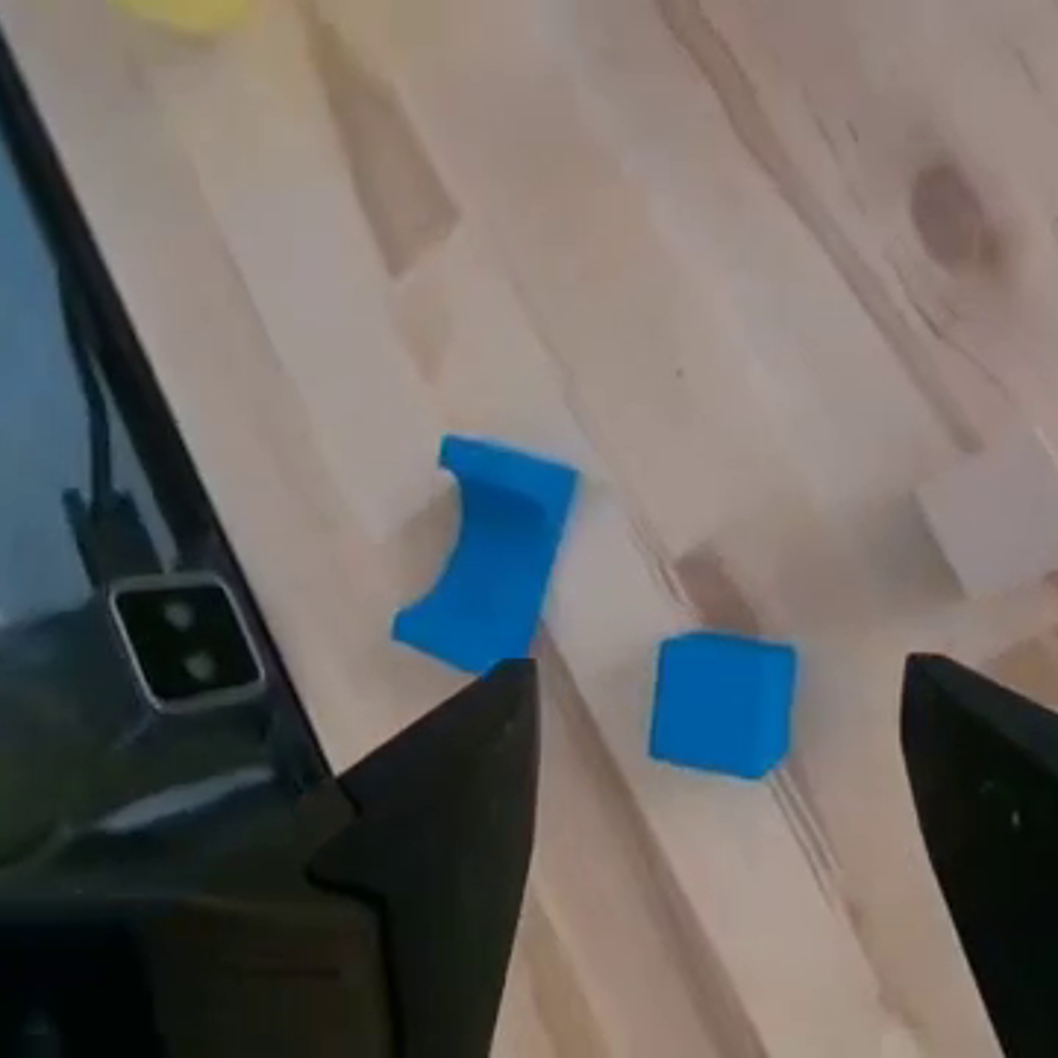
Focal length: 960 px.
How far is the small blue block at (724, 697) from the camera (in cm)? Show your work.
Actual size ~ 3.3 cm
Endpoints: (716, 771), (731, 637)
Size in pixels = sqrt((731 - 716)**2 + (771 - 637)**2) = 135 px
Distance from the camera = focal length * actual size / size in pixels = 960 * 3.3 / 135 = 23.5 cm
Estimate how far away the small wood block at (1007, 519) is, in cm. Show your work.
Actual size ~ 3.0 cm
Endpoints: (976, 456), (1037, 579)
Size in pixels = sqrt((1037 - 976)**2 + (579 - 456)**2) = 137 px
Distance from the camera = focal length * actual size / size in pixels = 960 * 3.0 / 137 = 21.0 cm
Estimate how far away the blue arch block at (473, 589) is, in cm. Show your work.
Actual size ~ 6.2 cm
Endpoints: (452, 665), (514, 450)
Size in pixels = sqrt((514 - 452)**2 + (665 - 450)**2) = 224 px
Distance from the camera = focal length * actual size / size in pixels = 960 * 6.2 / 224 = 26.6 cm
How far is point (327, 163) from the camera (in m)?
0.320
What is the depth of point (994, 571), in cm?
21.2
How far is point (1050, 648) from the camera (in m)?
0.236
